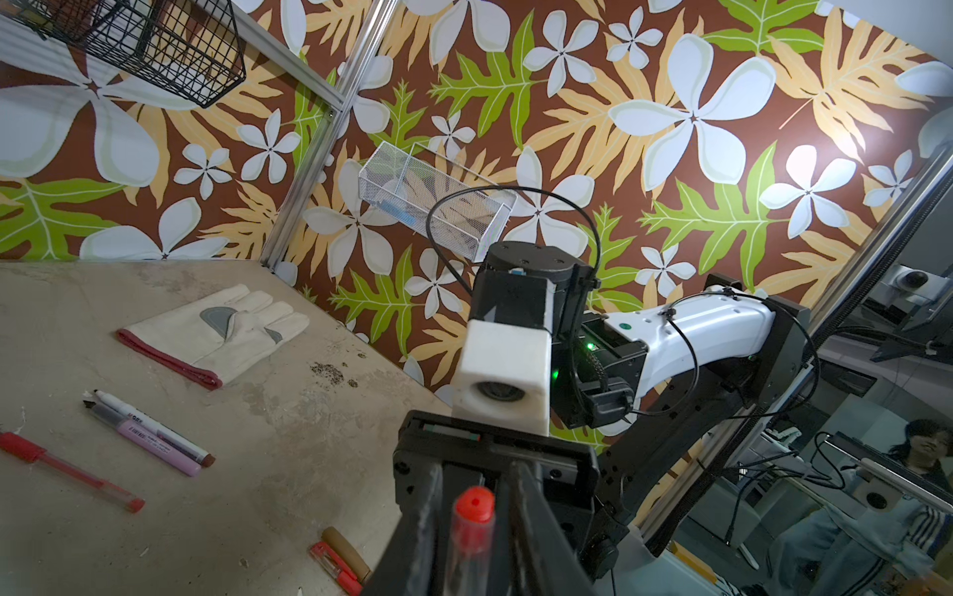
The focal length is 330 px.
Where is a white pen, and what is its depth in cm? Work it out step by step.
Location: (107, 398)
Edge pixels: (95, 390), (212, 463)
Size in pixels = √((212 − 95)² + (463 − 390)²) = 138 px
Actual size ≈ 13.2 cm
Depth = focal length × actual size ÷ size in pixels = 330 × 13.2 ÷ 138 = 31.6 cm
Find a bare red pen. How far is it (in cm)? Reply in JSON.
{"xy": [124, 495], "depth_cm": 27.5}
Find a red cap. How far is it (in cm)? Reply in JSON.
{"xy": [478, 501], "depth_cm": 7.2}
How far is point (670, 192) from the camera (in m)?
0.635
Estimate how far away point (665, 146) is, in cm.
62.9
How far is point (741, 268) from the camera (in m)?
0.623
